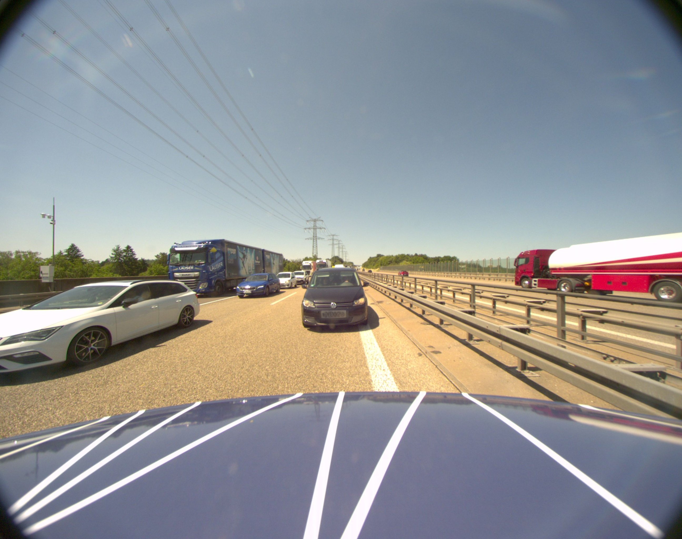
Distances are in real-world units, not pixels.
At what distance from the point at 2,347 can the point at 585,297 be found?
23.5 metres

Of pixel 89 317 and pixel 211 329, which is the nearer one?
pixel 89 317

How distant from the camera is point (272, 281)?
15478mm

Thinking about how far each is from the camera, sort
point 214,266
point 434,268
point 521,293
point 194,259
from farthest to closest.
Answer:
point 434,268 → point 521,293 → point 194,259 → point 214,266

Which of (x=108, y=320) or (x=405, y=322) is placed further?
(x=405, y=322)

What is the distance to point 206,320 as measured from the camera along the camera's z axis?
855 centimetres

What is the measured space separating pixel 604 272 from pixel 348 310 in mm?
17447

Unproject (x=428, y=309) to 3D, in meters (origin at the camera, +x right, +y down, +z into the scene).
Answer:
(1.96, 0.85, 5.43)

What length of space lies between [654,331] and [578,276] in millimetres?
15528

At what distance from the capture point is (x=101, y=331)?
4.39 meters

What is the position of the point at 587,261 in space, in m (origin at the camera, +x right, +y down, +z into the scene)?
(15.39, -0.64, 15.04)

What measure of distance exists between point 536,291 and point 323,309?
2086 centimetres

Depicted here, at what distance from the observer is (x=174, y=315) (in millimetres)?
6329

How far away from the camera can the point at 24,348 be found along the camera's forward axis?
11.8 ft

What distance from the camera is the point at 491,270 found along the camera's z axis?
38.9m

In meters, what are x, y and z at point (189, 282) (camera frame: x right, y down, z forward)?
(-9.42, 0.63, 14.75)

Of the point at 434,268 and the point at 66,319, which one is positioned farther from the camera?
the point at 434,268

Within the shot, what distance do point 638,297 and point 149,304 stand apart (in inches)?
909

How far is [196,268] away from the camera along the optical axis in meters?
14.7

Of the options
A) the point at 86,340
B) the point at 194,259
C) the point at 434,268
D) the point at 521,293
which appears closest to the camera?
the point at 86,340

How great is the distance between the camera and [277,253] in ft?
100

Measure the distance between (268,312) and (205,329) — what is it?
9.15ft

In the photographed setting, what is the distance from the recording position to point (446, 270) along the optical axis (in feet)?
187
